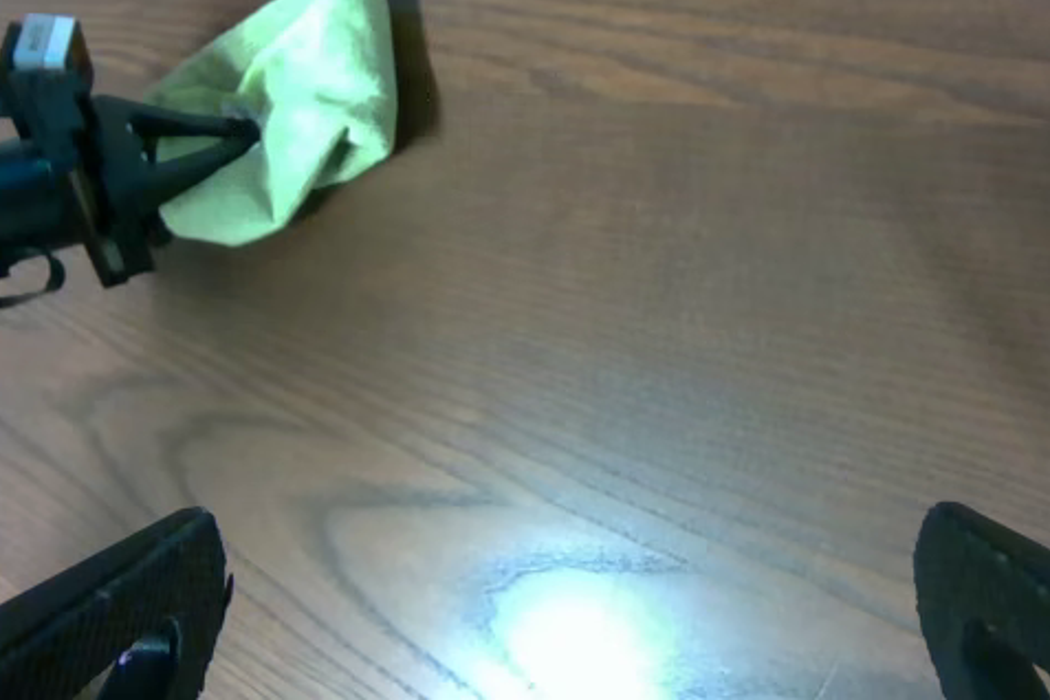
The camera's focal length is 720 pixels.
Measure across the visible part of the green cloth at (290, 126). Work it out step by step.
Real span ≈ 10.0 cm
Endpoints: (226, 31), (328, 183)
Span in the image = sqrt((328 - 226)^2 + (183 - 31)^2) = 183 px
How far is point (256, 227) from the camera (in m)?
0.37
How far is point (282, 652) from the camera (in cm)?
33.0
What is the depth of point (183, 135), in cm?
37.1
